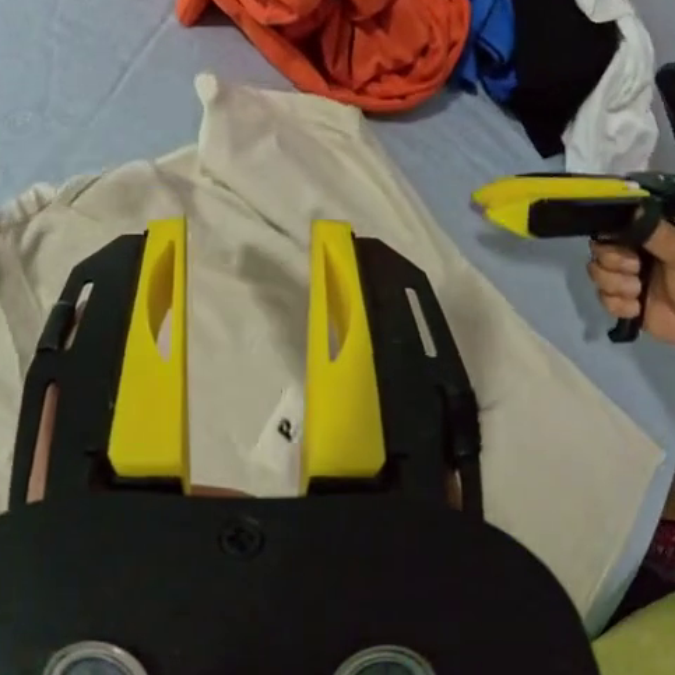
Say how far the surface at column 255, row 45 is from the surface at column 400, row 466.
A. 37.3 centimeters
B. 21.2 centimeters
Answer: A
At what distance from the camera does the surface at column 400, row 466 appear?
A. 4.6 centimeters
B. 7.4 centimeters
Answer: B
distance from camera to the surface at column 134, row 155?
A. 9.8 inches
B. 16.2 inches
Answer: A
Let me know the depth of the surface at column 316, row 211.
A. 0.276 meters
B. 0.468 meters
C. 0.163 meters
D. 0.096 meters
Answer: A
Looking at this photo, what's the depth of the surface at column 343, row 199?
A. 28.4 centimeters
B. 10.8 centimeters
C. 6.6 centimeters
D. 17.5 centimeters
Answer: A
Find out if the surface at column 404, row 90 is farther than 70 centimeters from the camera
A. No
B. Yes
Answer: A
